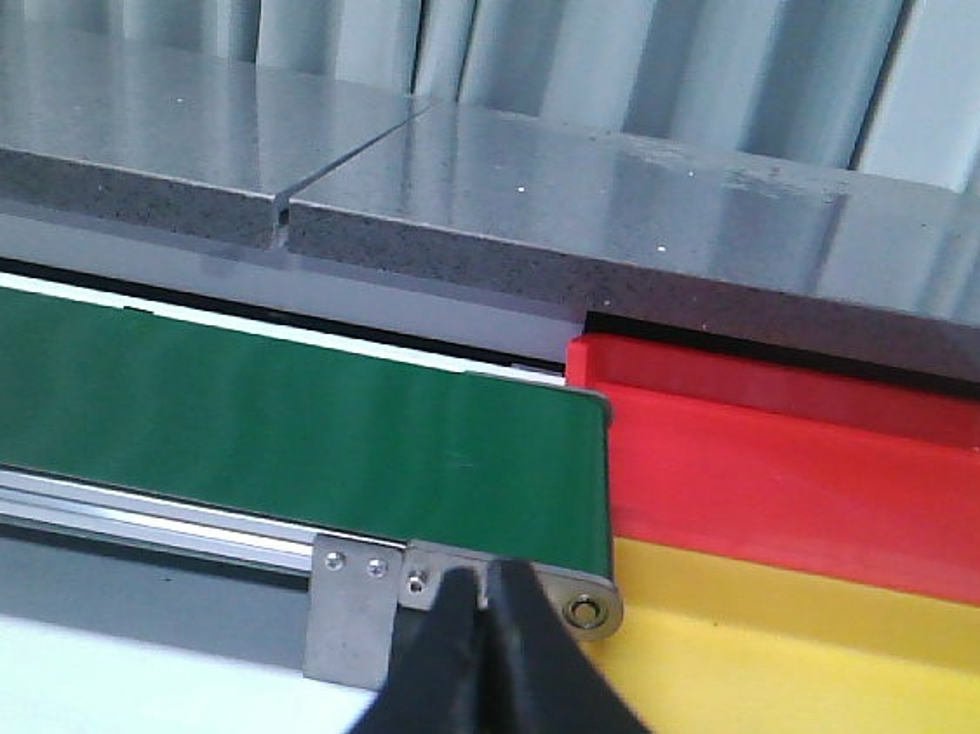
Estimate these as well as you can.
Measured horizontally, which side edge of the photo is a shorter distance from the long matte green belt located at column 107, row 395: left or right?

Left

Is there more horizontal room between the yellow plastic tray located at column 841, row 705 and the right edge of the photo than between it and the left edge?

No

